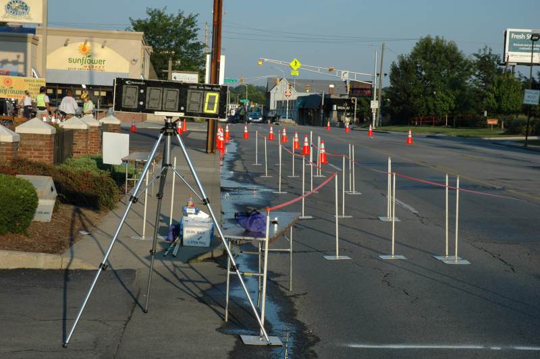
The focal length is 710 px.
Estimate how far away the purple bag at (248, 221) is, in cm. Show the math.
Edge pixels: (234, 218), (266, 218)
Real span ≈ 31.5 cm
Apparent span = 266 − 234 = 32 px
Depth = focal length × real span / apparent span = 710 × 31.5 / 32 = 698.9 cm
